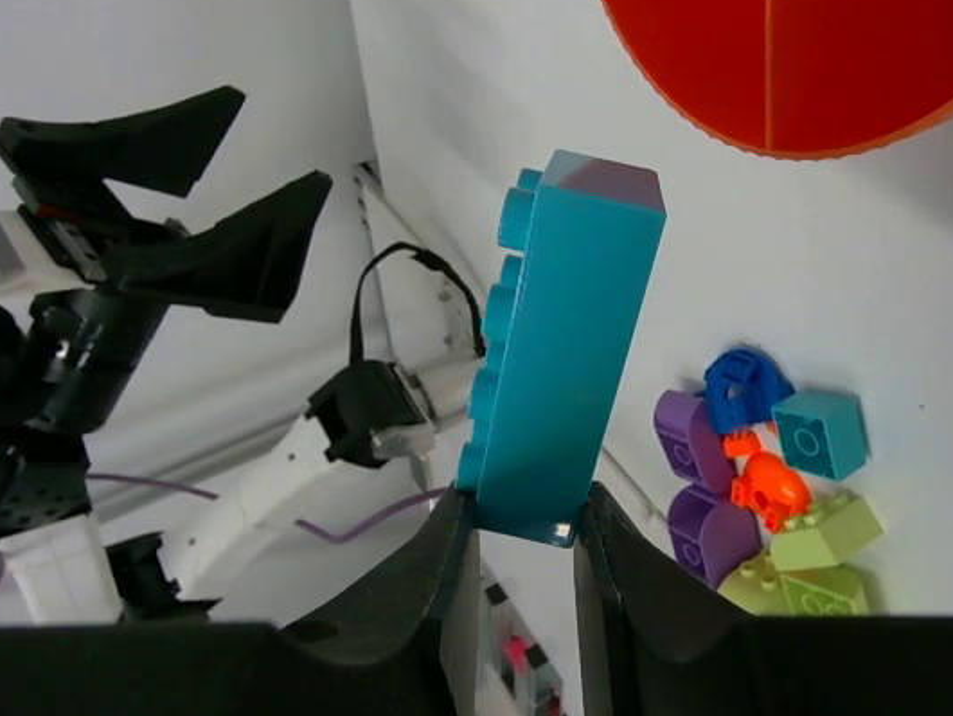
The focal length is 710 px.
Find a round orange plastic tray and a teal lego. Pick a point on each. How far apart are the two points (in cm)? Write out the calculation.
Round orange plastic tray: at (801, 51), depth ≈ 16.2 cm
Teal lego: at (585, 222), depth ≈ 10.7 cm
Gap across the image ≈ 7.4 cm
Depth gap = 16.2 - 10.7 = 5.5 cm
Straight-line distance = √(gap across the image² + depth gap²) = √(7.4² + 5.5²) = 9.2 cm
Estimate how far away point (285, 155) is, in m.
0.788
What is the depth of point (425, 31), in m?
0.530
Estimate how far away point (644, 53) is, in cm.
19.6
